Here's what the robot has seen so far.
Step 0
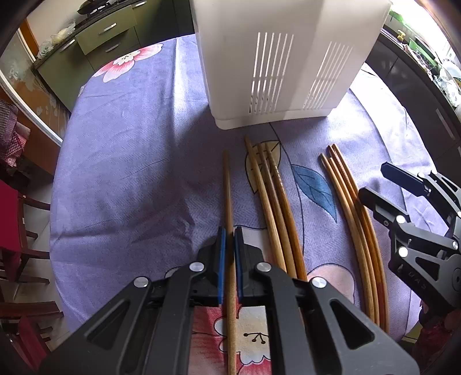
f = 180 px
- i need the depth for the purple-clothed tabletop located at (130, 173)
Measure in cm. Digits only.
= 14.7
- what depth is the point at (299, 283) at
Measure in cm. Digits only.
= 7.1
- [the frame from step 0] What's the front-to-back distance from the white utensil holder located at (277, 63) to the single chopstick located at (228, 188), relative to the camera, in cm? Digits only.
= 4.7
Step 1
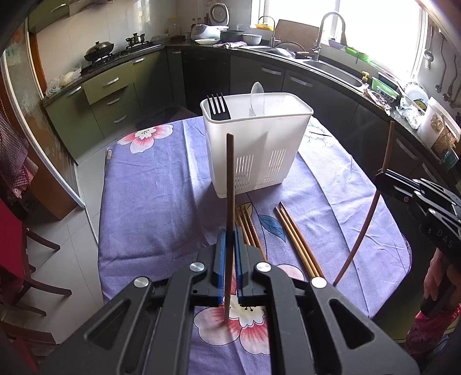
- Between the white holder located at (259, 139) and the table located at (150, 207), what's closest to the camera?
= white holder
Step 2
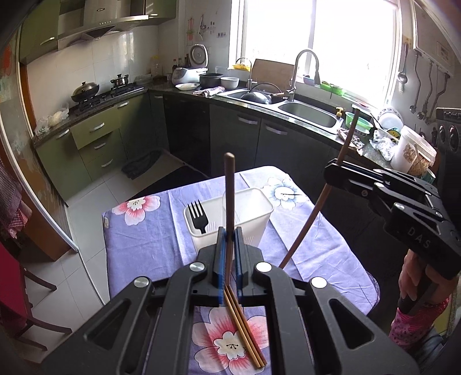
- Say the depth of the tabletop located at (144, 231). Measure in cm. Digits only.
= 42.1
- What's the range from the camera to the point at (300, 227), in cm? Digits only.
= 45.0
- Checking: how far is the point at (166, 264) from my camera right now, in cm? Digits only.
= 36.2
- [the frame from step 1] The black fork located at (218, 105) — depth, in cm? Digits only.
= 21.4
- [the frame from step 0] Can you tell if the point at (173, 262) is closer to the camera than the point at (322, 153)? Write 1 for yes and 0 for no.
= 1
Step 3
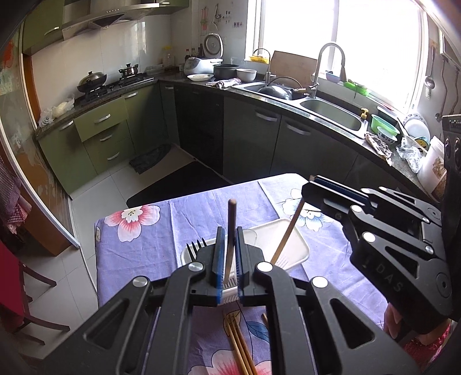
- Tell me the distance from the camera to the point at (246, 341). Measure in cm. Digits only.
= 22.2
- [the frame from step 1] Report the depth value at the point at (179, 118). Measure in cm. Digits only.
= 171.1
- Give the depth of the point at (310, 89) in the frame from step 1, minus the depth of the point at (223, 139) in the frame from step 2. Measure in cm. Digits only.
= -48.9
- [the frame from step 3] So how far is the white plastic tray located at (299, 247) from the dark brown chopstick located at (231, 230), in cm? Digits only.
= 12.1
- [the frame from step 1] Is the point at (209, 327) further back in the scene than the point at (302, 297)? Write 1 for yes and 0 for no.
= 1
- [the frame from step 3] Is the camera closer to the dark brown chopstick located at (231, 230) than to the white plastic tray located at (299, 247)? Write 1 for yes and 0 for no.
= 1
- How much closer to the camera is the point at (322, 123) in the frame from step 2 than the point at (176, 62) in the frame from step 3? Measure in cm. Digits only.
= 68.9
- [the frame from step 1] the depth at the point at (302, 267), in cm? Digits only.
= 23.7
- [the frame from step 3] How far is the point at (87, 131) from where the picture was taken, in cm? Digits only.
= 103.6
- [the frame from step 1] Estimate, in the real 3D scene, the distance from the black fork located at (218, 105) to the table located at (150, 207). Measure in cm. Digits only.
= 20.6
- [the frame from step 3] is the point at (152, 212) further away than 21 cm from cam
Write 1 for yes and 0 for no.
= 1
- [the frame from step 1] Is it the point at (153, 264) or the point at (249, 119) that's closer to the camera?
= point at (249, 119)
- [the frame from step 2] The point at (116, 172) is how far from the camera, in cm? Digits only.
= 165.3
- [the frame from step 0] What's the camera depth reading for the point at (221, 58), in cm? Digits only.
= 8.4
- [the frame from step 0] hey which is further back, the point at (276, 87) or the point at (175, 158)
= point at (175, 158)
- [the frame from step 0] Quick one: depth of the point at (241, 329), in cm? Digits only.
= 10.4
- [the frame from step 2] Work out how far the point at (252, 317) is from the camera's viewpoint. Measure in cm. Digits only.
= 28.4
